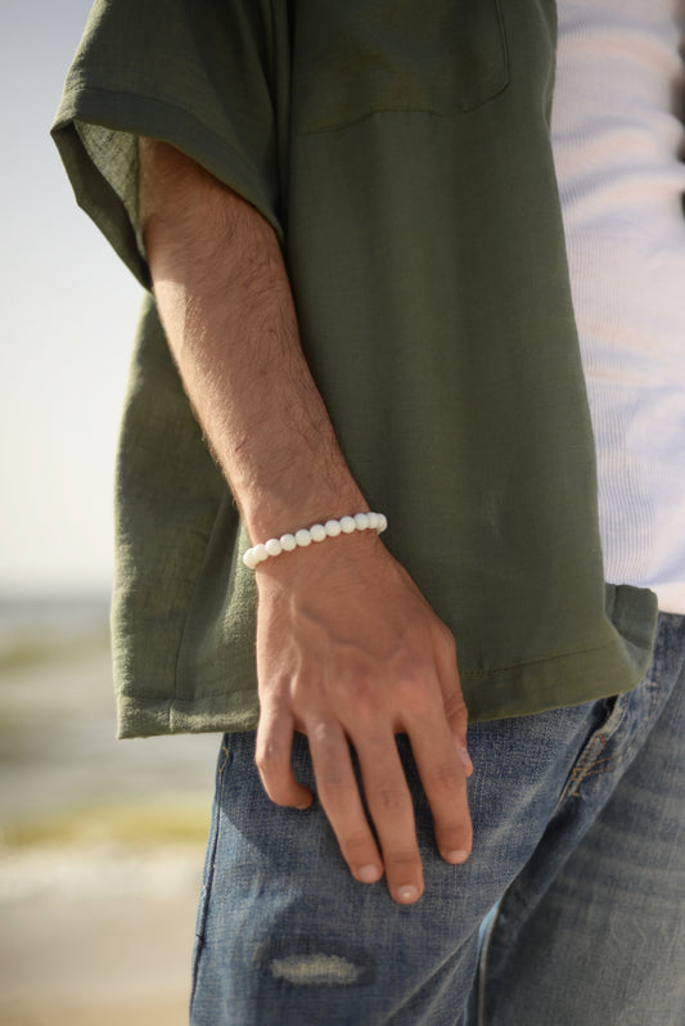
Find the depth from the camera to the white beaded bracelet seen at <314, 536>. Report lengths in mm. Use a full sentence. From where the picture was taken, the white beaded bracelet seen at <314, 536> is about 567 mm away.
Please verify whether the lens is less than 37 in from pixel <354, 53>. Yes.
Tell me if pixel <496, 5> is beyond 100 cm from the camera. No.
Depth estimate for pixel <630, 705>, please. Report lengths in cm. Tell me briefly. The range from the camera to pixel <630, 705> is 66.4 cm.
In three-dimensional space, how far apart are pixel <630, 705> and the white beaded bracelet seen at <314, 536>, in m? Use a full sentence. distance from pixel <630, 705> to the white beaded bracelet seen at <314, 536> is roughly 0.221 m
